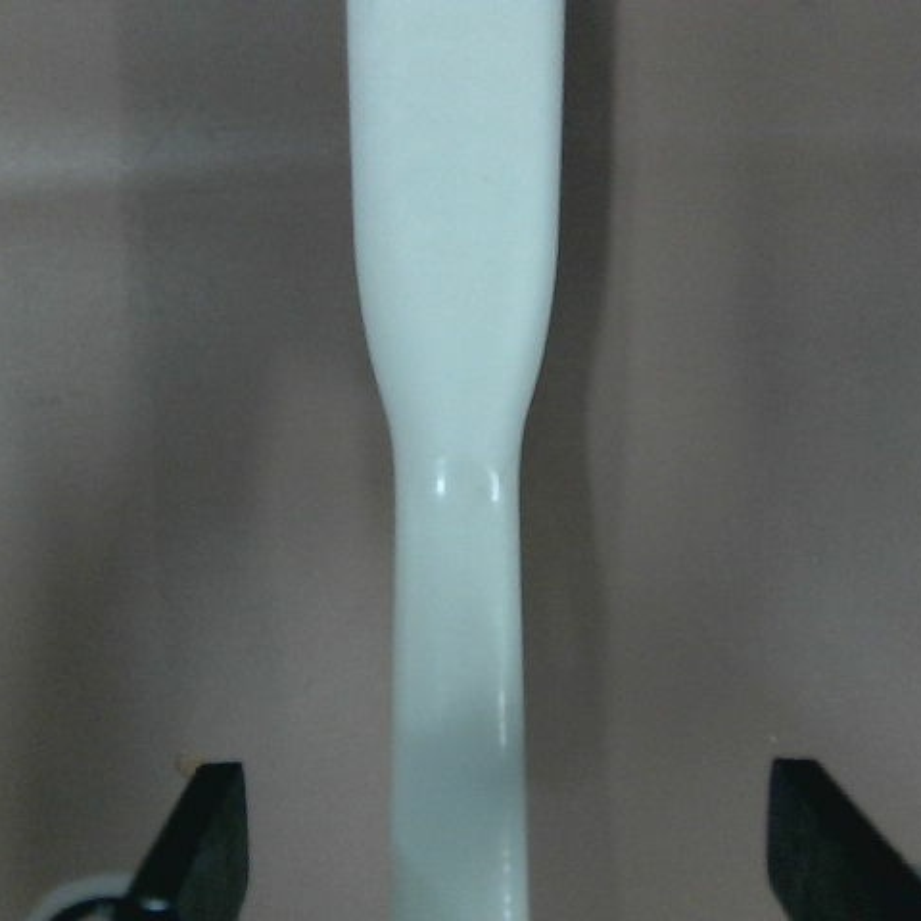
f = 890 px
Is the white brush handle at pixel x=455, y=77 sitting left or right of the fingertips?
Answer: Should be left.
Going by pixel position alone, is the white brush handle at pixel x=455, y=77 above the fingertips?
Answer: Yes.
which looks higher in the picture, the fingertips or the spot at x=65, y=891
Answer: In the picture, the fingertips appear higher than the spot at x=65, y=891.
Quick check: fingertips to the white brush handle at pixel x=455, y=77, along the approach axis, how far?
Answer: It's 0.3 inches.
